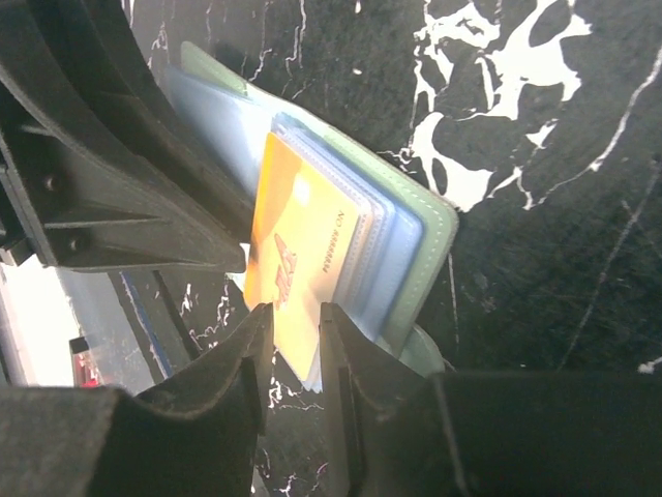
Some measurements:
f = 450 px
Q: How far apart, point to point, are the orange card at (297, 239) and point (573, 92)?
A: around 3.7 in
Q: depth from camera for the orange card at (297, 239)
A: around 6.3 in
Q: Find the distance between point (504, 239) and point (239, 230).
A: around 4.5 in
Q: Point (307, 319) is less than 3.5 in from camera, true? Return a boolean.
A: false
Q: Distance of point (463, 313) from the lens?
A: around 5.1 in
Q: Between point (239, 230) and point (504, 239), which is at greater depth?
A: point (239, 230)
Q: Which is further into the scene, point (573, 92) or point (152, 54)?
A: point (152, 54)
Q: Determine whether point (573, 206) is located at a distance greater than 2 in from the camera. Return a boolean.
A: true
